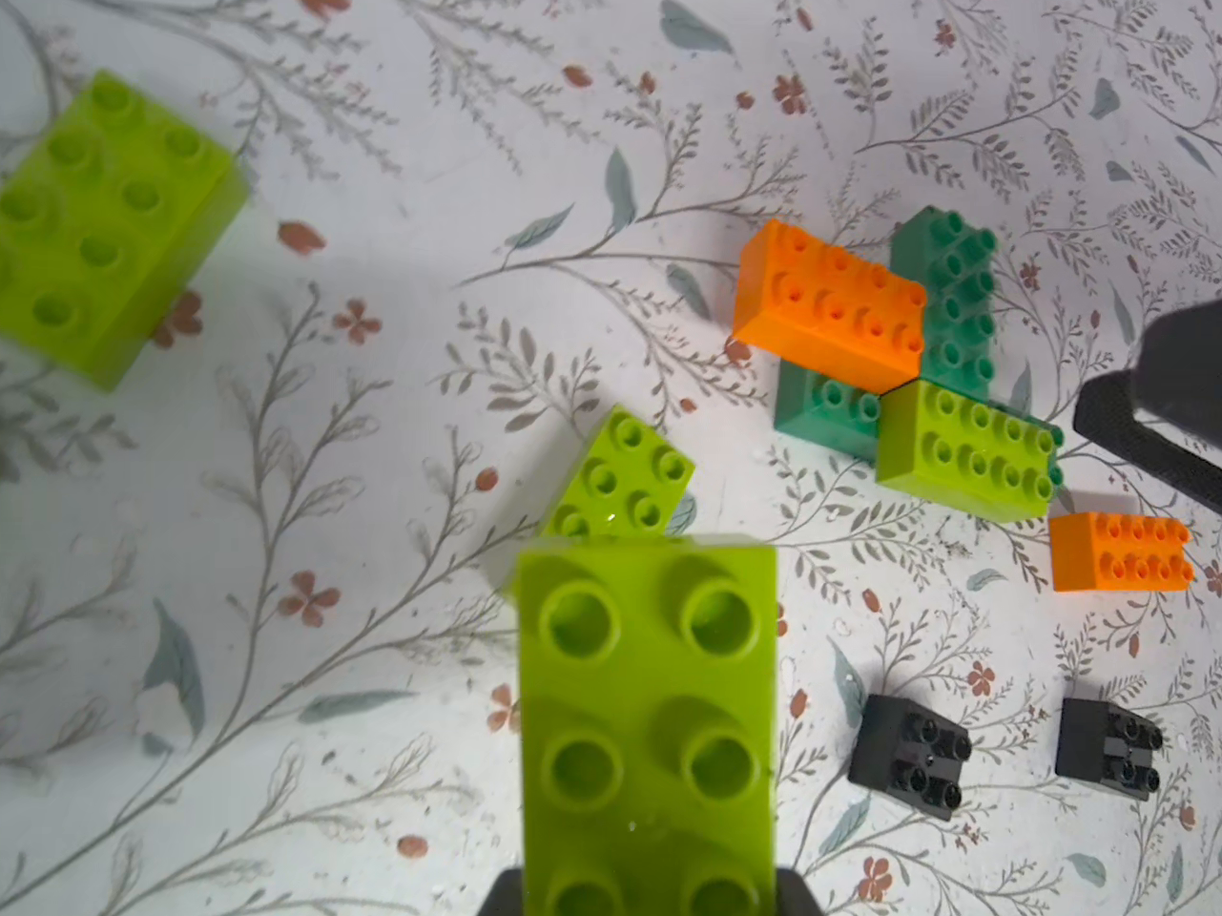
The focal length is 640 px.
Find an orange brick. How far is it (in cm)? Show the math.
Pixel: (820, 308)
Edge pixels: (739, 271), (922, 350)
Size in the image = sqrt((922 - 739)^2 + (350 - 271)^2) = 199 px
Real size: about 6.7 cm
Depth = focal length * real size / size in the image = 640 * 6.7 / 199 = 21.5 cm
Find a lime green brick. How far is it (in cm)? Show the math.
Pixel: (76, 256)
Edge pixels: (14, 340), (172, 115)
Size in the image = sqrt((172 - 14)^2 + (340 - 115)^2) = 275 px
Real size: about 6.1 cm
Depth = focal length * real size / size in the image = 640 * 6.1 / 275 = 14.2 cm
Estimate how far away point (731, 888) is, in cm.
7.9
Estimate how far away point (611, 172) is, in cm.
21.9
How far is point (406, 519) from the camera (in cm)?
18.0
